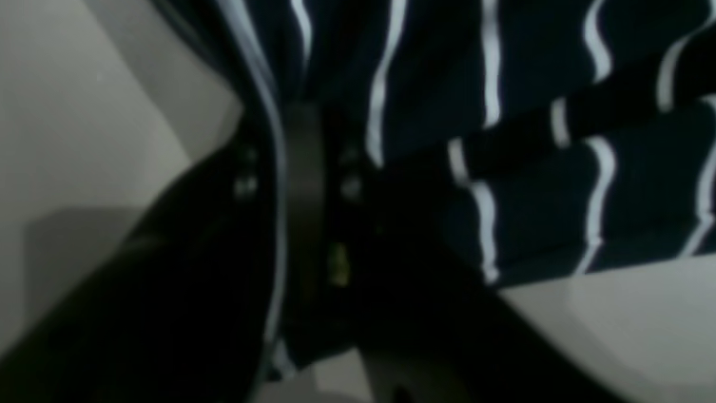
Q1. Estimate the camera's range to the surface at (708,9).
A1. 14.4 centimetres.

Q2. Not the pixel distance, the real one: how far is the surface at (4,208) from the surface at (708,9)?
A2. 19.2 centimetres.

Q3. Camera distance of the surface at (495,100)?
A3. 13.5 centimetres.

Q4. distance from camera to the surface at (439,89)?
A4. 12.9 centimetres.

Q5. What's the as-the-crow-flies distance from the surface at (314,36) to the surface at (218,80)?
A5. 2.6 centimetres.

Q6. I want to know how far the surface at (314,36) is from the camera.
A6. 11.6 centimetres.

